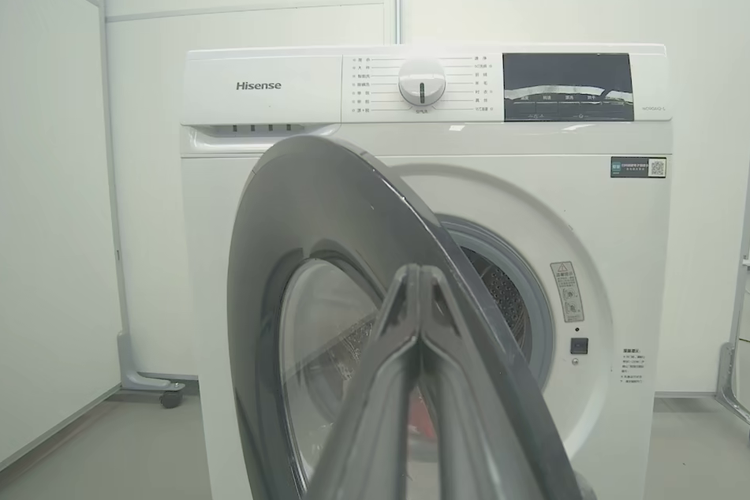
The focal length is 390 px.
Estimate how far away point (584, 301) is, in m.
0.488
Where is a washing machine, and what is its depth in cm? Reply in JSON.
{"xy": [462, 158], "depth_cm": 45.9}
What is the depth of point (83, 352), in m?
0.950
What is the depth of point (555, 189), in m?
0.460
